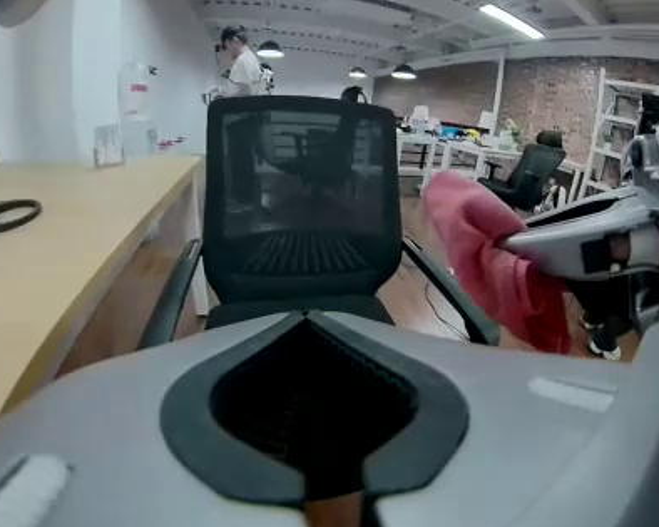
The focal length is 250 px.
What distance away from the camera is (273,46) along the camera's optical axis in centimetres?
313.0

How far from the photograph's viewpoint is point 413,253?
1.985 ft

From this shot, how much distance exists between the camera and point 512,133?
237.0 centimetres

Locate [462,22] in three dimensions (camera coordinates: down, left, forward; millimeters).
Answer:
(-3714, -2381, 2708)

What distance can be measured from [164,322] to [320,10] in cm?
524.2

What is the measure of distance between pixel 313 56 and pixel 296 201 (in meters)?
4.853

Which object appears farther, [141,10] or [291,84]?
[291,84]

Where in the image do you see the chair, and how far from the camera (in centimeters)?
(298,209), 58.6 centimeters

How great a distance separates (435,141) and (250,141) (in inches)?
114.01

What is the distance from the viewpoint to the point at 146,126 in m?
1.475

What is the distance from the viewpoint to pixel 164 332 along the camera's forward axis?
325mm

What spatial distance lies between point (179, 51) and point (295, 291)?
3.876 m

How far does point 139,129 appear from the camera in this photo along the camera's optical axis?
4.753ft

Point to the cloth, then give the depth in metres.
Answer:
[484,255], 0.168 metres

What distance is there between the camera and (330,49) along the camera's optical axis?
12.127 ft

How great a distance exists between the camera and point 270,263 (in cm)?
61.4

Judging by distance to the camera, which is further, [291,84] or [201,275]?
[291,84]

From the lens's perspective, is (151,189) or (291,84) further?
(291,84)

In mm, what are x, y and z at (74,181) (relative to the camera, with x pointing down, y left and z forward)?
(-176, 692, 463)
